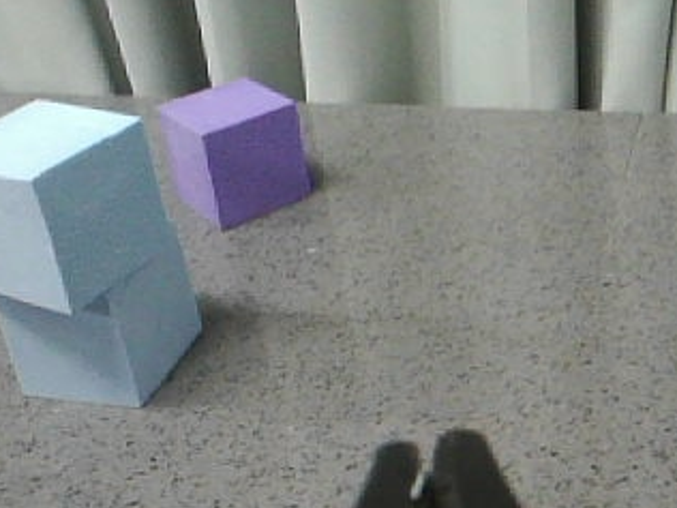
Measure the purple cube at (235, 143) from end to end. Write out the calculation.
True span ≈ 8.0 cm
Endpoints: (218, 85), (256, 215)
Span in the image = √((256 − 218)² + (215 − 85)²) = 135 px
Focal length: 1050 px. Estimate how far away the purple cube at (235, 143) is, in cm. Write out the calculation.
Depth = focal length × true span ÷ span in the image = 1050 × 8.0 ÷ 135 = 62.2 cm
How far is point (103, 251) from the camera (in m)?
0.427
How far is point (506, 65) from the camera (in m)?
0.711
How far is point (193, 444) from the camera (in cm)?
43.7
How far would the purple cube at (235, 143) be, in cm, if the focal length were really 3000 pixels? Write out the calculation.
Depth = focal length × true span ÷ span in the image = 3000 × 8.0 ÷ 135 = 177.8 cm
